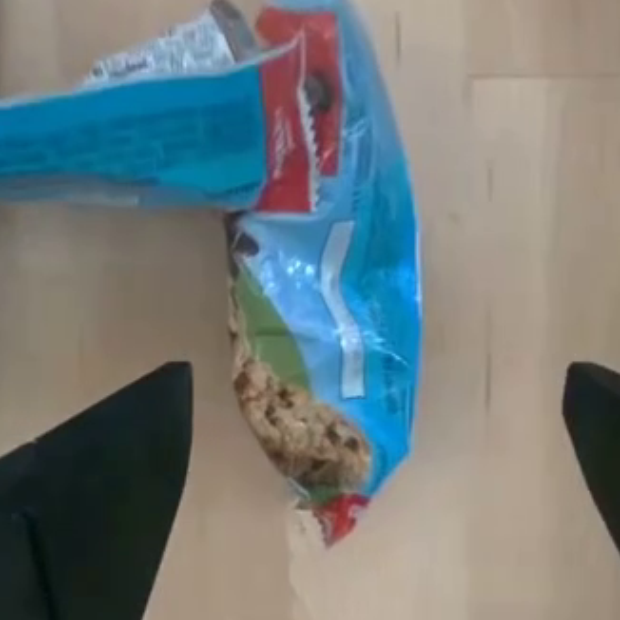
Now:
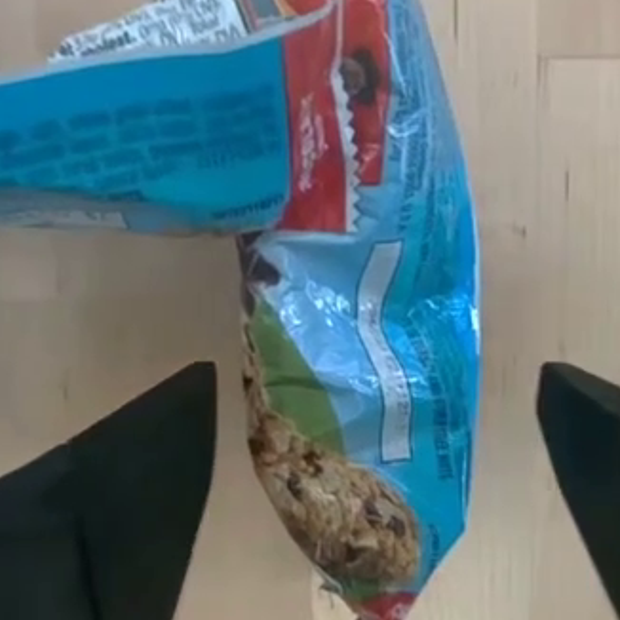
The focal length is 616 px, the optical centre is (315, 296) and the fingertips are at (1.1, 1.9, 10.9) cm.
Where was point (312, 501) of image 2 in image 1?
[286, 426]
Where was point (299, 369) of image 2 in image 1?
[274, 322]
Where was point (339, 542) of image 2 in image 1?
[306, 457]
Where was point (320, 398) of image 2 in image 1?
[291, 345]
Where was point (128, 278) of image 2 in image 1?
[131, 257]
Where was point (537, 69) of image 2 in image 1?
[463, 85]
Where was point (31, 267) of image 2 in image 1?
[50, 246]
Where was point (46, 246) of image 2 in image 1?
[62, 227]
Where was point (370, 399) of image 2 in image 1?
[331, 347]
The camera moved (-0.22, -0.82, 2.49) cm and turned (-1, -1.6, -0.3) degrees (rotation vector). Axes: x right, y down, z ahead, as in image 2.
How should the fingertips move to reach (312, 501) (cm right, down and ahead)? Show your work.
In image 1: (286, 426)
Lens distortion: small
Corrected for the turn = (286, 426) rotated by (1, 1.6, 0.3) degrees = (303, 415)
Disparity in y = 415 - 501 = -86 px
Pixels from centre = 415 - 296 = 119 px
Depth = (focal length * move down - pixels from centre * move ahead) / disparity = (616 * (-0.82) - 119 * 2.49) / (-86) = (-505.12 - 296.31) / (-86) = -801.43 / (-86) = 9.3 cm
Right of the camera = (x - centre x) * depth / focal length = (312 - 315) * 9.3 / 616 = 0.0 cm
Down from the camera = (y - centre y) * depth / focal length = (501 - 296) * 9.3 / 616 = 3.1 cm
From the fingertips = (right, down, depth) - fingertips = (0.0, 3.1, 9.3) - (1.1, 1.9, 10.9) = (-1.1, 1.2, -1.6) cm
Between the fingers? yes
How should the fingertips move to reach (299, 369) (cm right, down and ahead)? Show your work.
In image 1: (274, 322)
Lens distortion: small
Corrected for the turn = (274, 322) rotated by (1, 1.6, 0.3) degrees = (291, 311)
Disparity in y = 311 - 369 = -58 px
Pixels from centre = 311 - 296 = 15 px
Depth = (focal length * move down - pixels from centre * move ahead) / disparity = (616 * (-0.82) - 15 * 2.49) / (-58) = (-505.12 - 37.35) / (-58) = -542.47 / (-58) = 9.4 cm
Right of the camera = (x - centre x) * depth / focal length = (299 - 315) * 9.4 / 616 = -0.2 cm
Down from the camera = (y - centre y) * depth / focal length = (369 - 296) * 9.4 / 616 = 1.1 cm
From the fingertips = (right, down, depth) - fingertips = (-0.2, 1.1, 9.4) - (1.1, 1.9, 10.9) = (-1.3, -0.8, -1.5) cm
Between the fingers? maybe
